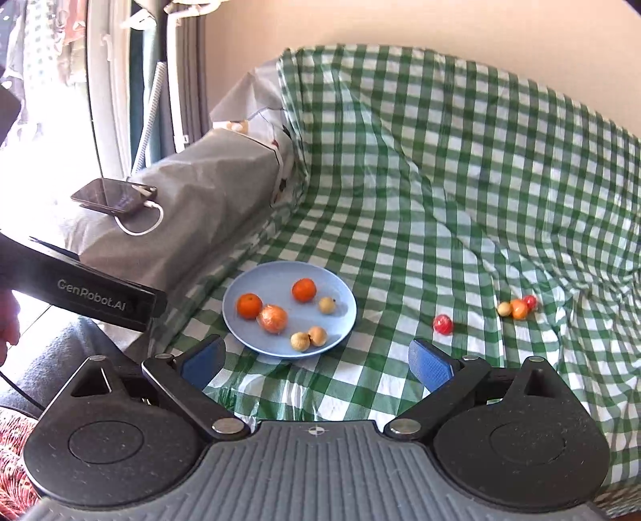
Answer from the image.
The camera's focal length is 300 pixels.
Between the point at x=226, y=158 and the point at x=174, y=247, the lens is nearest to the point at x=174, y=247.
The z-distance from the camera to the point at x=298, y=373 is 36.5 centimeters.
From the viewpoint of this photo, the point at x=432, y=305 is 47.9 centimeters away.
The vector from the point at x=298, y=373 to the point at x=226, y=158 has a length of 41.2 centimeters.
